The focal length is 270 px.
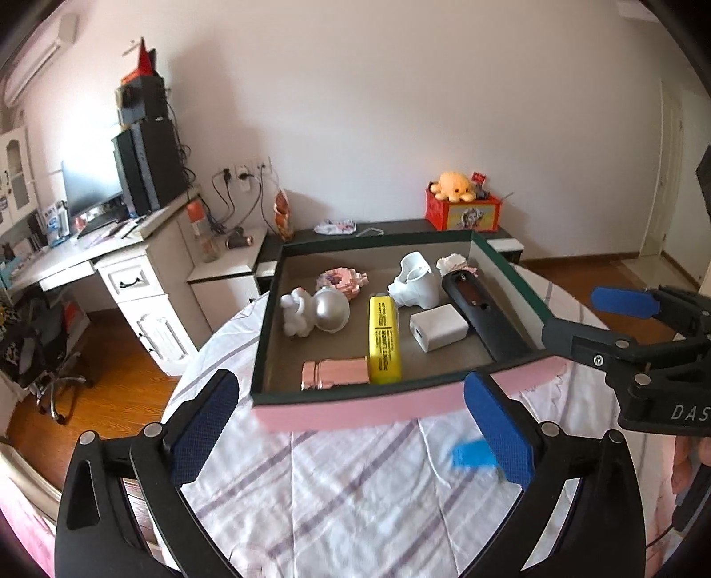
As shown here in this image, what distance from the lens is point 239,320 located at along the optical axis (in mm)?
328

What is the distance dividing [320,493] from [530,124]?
1.72 m

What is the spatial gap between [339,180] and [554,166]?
51.85 inches

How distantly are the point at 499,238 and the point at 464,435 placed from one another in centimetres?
116.3

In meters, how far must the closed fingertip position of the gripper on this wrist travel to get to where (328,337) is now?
0.16

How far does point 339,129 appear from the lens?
3.447 feet

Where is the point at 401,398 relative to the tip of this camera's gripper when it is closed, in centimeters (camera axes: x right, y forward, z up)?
(3.8, 5.5, -4.1)

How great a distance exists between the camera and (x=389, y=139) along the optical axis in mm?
1097

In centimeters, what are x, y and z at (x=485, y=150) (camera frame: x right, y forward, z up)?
(70.0, 113.7, 72.6)

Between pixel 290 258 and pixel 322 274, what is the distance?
52mm

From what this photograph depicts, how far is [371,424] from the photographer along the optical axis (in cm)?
20.5

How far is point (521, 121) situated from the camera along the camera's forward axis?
103.3cm

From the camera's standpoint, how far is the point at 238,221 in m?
1.23

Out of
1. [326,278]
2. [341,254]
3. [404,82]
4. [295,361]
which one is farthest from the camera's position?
[404,82]

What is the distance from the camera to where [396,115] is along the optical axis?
3.381 ft

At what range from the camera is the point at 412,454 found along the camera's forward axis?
0.18m

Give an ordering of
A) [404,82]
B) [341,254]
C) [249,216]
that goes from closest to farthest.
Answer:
[341,254], [404,82], [249,216]

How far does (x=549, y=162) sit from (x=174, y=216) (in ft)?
6.44

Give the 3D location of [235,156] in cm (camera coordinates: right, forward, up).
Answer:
(-51.7, 106.0, 62.1)

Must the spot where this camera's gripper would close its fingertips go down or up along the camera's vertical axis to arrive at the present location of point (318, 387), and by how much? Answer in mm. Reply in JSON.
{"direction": "down", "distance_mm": 34}

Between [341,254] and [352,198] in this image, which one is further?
[352,198]

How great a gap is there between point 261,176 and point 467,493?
4.238 ft

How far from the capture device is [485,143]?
1116mm

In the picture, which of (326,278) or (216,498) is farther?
(326,278)

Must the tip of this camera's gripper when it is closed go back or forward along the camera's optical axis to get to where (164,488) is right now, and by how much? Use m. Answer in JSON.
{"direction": "back", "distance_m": 0.090}

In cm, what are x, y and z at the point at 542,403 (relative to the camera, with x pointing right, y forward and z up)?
(18.4, 19.7, -10.6)

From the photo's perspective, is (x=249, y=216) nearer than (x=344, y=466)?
No
